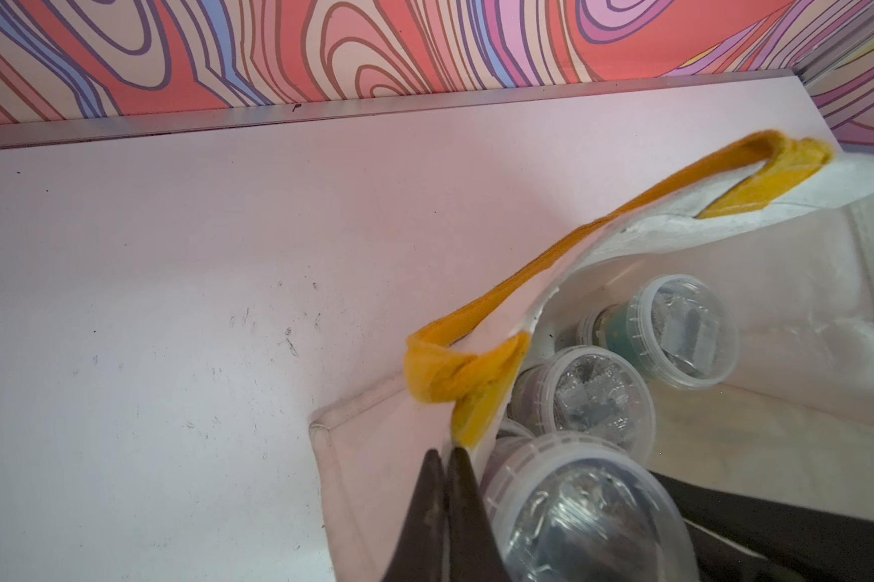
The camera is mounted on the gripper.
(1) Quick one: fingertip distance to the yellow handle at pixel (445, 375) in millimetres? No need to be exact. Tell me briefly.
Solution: My estimate: 25 mm.
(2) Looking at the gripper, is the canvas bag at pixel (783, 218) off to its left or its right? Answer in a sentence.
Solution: I'm going with right.
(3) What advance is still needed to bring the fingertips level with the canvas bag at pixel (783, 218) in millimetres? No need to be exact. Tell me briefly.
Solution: Something like 110 mm.
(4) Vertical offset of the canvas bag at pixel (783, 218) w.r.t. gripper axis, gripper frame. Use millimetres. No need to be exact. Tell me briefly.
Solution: 36 mm up.
